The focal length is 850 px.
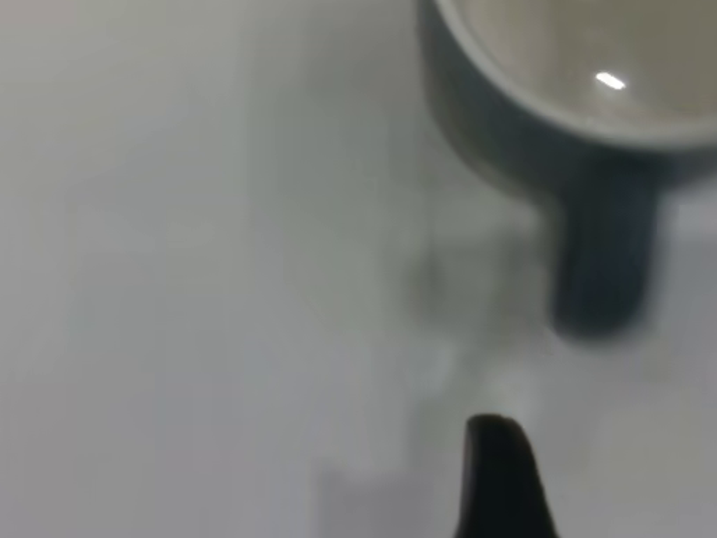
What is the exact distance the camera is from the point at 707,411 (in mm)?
233

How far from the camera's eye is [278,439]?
25.9cm

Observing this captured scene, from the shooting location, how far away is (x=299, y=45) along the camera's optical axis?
256 millimetres

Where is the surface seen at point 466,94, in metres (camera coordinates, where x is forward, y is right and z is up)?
(0.247, 0.031, 0.050)

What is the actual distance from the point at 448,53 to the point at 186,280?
104 millimetres

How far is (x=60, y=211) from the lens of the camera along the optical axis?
0.274 metres

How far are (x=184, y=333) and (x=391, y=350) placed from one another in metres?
0.065

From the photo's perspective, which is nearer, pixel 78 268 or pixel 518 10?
pixel 518 10

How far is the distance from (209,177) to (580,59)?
11.4 cm

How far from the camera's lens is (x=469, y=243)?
24.6 centimetres

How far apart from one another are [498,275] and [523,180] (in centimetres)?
2.8

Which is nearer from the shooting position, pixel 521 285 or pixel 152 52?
pixel 521 285

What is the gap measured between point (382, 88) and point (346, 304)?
6.5cm

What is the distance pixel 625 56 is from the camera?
0.784ft

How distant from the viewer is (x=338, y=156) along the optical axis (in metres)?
0.255

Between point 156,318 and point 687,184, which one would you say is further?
point 156,318

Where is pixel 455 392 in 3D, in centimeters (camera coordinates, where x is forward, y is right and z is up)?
(24.8, 2.8, -3.6)

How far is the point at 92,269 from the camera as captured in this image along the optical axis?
0.270m

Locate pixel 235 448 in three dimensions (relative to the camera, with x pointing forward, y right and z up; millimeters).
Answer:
(261, -38, -55)

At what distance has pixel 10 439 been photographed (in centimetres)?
27.9

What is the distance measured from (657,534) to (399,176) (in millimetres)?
124
